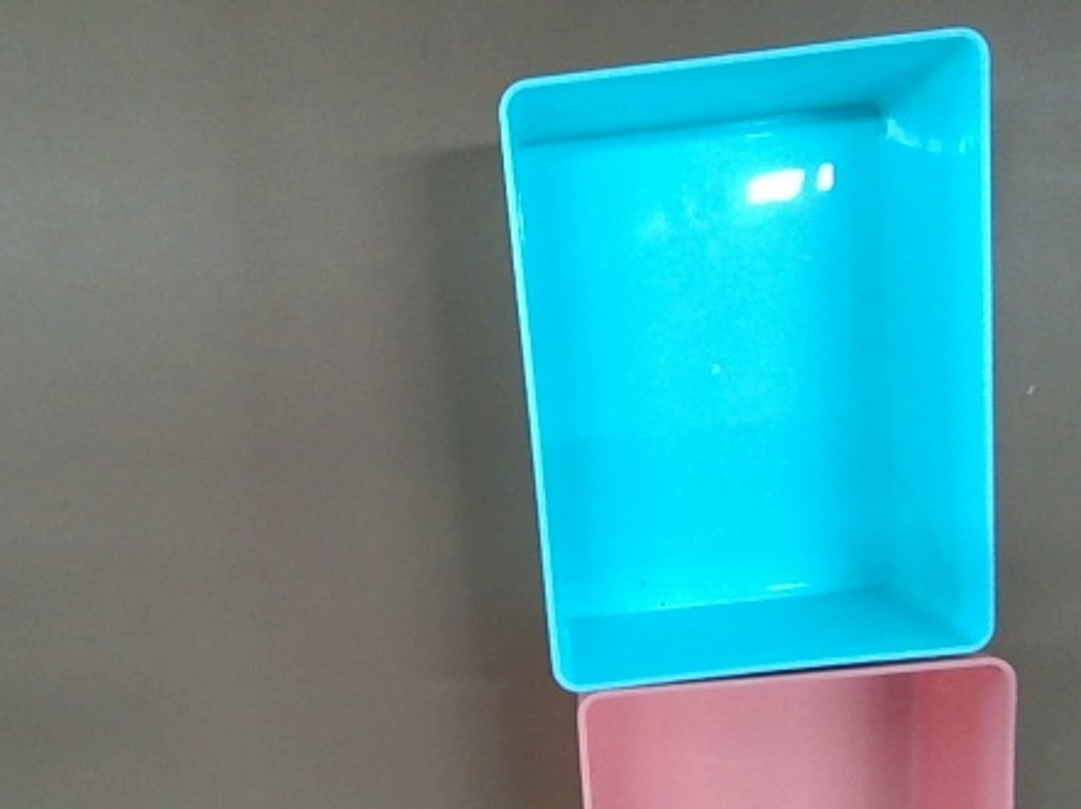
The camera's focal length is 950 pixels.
Q1. Does the blue bin at column 754, row 233 measure narrower than 51 cm?
A1. yes

Q2. Identify the direction, left or right, in which the blue bin at column 754, row 233 must move to be horizontally centred in the picture.
A2. left

Q3. In the image, to move the pink bin at column 847, row 795 to the blue bin at column 754, row 233, is the direction down or up?
A3. up

Q4. left or right: which way must the pink bin at column 847, row 795 shift to be centred horizontally in the frame?
A4. left

